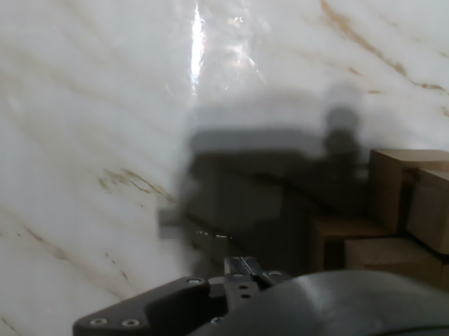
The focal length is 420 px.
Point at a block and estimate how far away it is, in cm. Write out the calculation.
Pixel: (436, 211)
Endpoints: (434, 171), (434, 249)
Span in the image = 249 - 171 = 78 px
True span ≈ 5.3 cm
Depth = focal length · true span / span in the image = 420 · 5.3 / 78 = 28.5 cm
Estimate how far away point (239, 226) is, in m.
0.40
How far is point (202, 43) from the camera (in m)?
0.37
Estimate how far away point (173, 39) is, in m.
0.37
